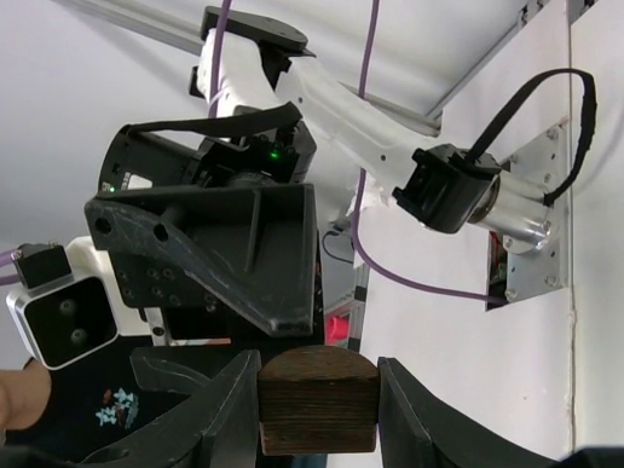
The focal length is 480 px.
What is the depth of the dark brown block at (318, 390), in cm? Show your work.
True size ~ 3.2 cm
Edge pixels: (317, 346), (320, 452)
Size in pixels = sqrt((320 - 317)**2 + (452 - 346)**2) = 106 px
Depth = focal length * true size / size in pixels = 480 * 3.2 / 106 = 14.5 cm
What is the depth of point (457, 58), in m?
0.789
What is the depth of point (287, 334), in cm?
15.5
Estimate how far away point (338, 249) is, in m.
1.410
